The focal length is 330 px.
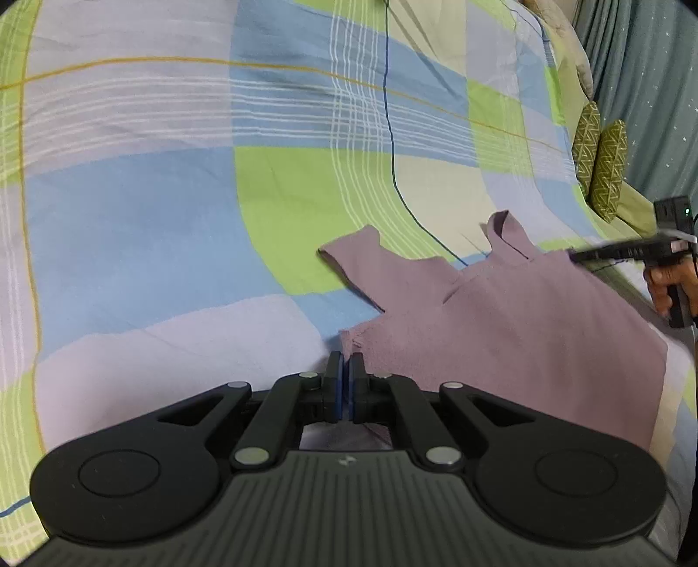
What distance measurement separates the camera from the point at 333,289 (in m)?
0.22

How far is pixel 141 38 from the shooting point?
150 mm

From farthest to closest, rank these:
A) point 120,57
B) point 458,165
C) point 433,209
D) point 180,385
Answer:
point 458,165 > point 433,209 > point 120,57 > point 180,385

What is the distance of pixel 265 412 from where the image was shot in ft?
0.25

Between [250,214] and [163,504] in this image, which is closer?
[163,504]

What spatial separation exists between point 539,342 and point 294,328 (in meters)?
0.17

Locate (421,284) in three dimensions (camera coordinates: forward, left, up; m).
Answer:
(0.226, -0.051, -0.002)

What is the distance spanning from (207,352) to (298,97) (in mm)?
218

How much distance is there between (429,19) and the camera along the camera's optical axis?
306mm

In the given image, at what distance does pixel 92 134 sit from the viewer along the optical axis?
156mm

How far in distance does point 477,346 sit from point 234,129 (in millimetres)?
232

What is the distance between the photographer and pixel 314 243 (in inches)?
9.81

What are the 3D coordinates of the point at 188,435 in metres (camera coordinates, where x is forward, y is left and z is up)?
(0.063, 0.037, -0.036)

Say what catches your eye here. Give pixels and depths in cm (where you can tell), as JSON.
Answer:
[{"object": "checked bedsheet", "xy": [175, 210], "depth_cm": 20.7}, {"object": "teal curtain", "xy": [646, 87]}]

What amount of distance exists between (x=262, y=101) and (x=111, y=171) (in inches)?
5.14

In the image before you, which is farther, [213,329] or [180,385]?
[213,329]

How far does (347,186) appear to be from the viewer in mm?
293

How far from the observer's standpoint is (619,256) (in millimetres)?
287
